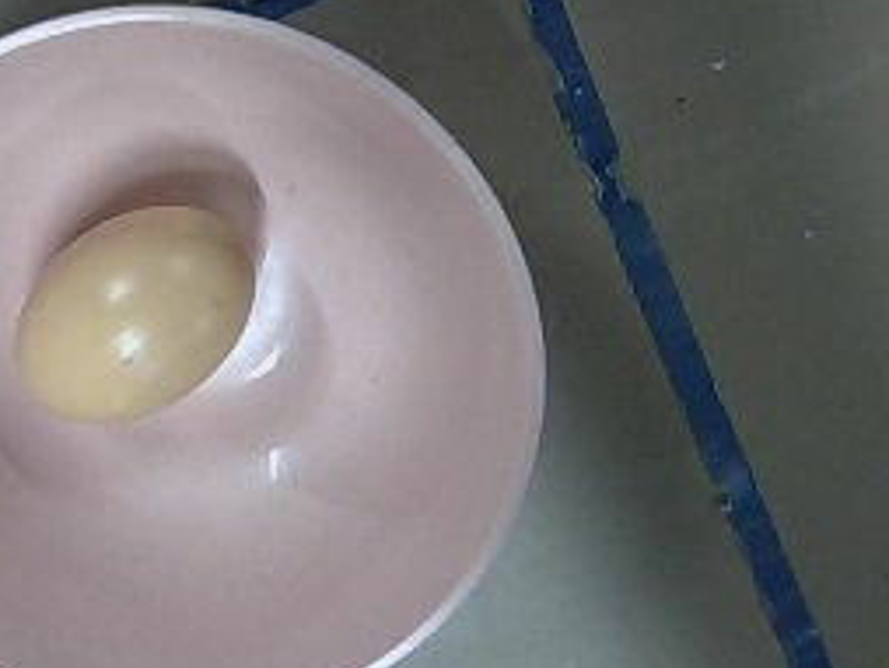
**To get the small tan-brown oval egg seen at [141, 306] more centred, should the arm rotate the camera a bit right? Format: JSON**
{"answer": "no"}

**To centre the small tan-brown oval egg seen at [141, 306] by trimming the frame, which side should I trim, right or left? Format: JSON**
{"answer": "right"}

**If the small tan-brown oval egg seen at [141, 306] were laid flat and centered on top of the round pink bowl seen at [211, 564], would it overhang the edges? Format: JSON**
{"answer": "no"}

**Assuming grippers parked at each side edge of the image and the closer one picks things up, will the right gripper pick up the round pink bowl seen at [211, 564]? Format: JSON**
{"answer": "no"}

